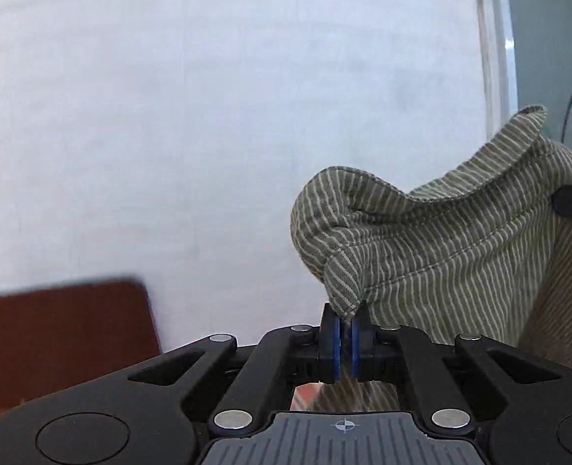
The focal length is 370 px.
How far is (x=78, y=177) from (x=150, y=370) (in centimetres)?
50.4

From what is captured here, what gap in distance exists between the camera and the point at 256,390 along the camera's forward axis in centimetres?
6.8

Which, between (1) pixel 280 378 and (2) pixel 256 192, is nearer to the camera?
(1) pixel 280 378

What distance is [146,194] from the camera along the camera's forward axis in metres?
0.523

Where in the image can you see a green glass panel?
(549, 50)

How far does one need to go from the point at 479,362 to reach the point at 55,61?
0.603m

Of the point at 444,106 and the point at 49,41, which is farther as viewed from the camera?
the point at 444,106

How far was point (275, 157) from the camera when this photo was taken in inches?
23.03

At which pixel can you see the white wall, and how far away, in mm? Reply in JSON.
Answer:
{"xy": [178, 109], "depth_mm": 515}

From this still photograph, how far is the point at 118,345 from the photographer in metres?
0.528

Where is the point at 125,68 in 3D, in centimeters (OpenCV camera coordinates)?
(-24.5, -23.6, 47.4)

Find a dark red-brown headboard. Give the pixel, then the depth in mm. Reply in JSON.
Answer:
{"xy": [45, 338], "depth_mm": 481}

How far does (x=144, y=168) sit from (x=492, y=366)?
53.0cm

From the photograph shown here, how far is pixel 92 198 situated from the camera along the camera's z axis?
495mm

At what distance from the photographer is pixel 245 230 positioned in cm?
58.8

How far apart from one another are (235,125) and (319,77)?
165mm

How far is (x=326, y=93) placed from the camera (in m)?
0.589

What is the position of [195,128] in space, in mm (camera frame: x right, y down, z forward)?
(-138, -154, 531)

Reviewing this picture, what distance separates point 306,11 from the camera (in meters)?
0.546
